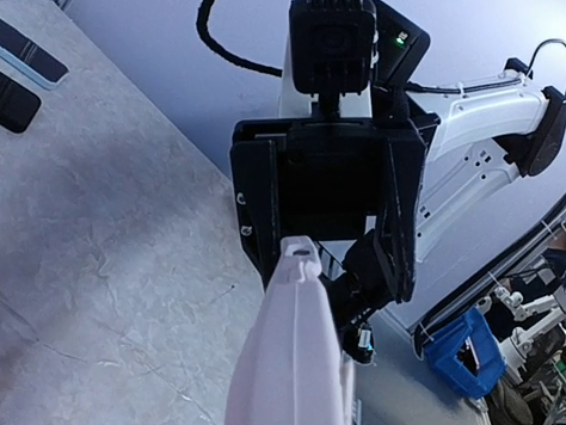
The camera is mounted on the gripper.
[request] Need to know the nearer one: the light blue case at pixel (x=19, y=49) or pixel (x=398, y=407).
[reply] light blue case at pixel (x=19, y=49)
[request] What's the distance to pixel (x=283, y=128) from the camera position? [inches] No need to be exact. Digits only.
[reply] 9
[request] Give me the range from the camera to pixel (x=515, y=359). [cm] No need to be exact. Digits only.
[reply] 120
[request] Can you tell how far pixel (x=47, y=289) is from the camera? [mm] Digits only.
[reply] 292
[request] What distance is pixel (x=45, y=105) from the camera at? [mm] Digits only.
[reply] 448
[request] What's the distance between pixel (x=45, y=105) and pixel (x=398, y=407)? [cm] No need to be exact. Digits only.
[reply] 63
